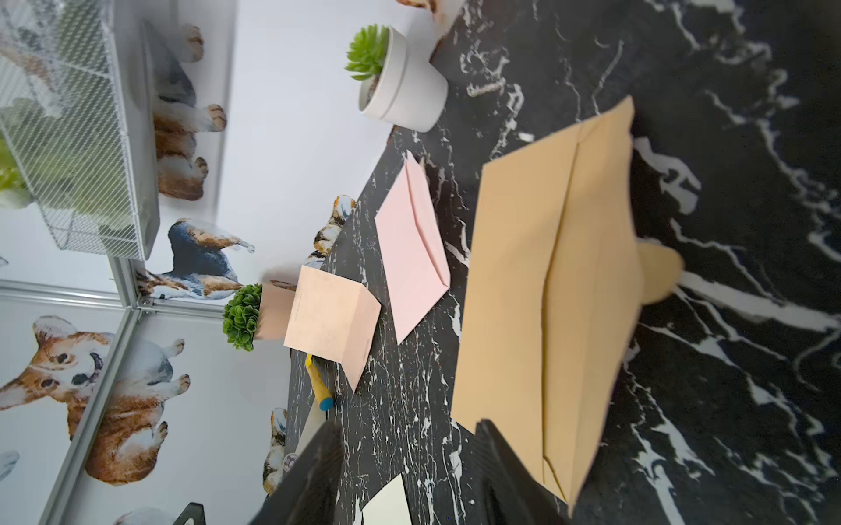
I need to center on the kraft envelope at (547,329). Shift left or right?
Confirmed: right.
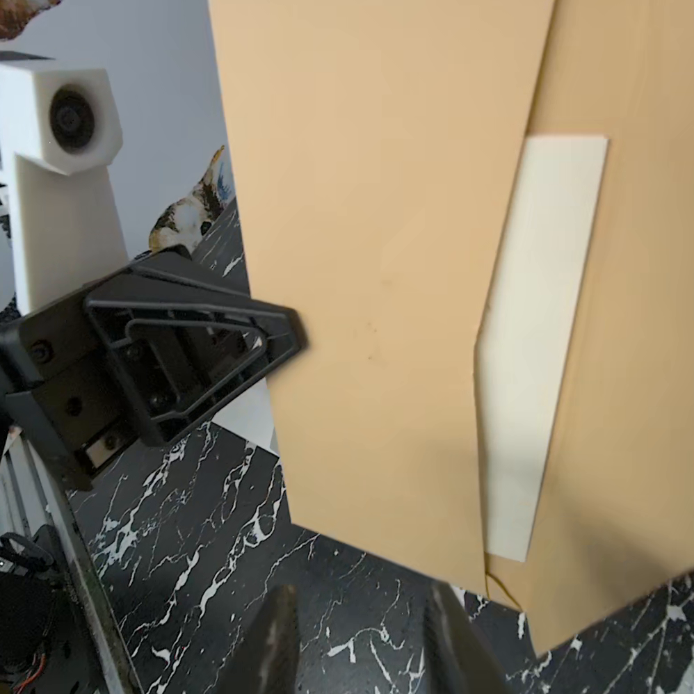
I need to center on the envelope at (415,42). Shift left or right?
Confirmed: right.
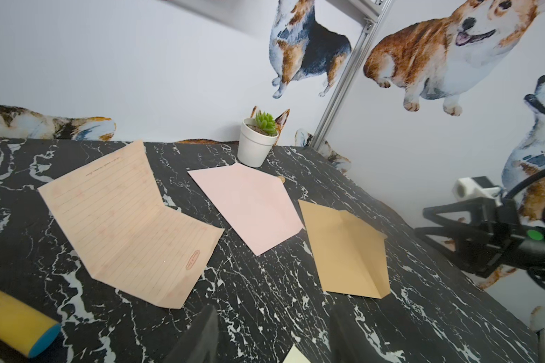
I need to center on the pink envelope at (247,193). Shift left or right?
Confirmed: left.
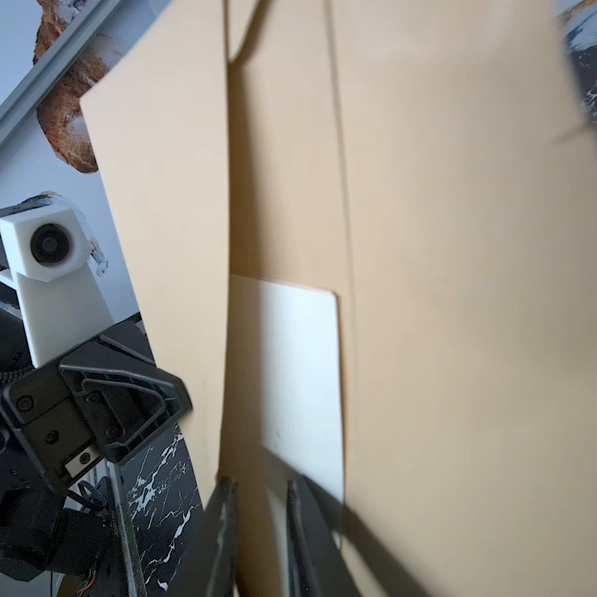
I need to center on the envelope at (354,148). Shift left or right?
Confirmed: right.
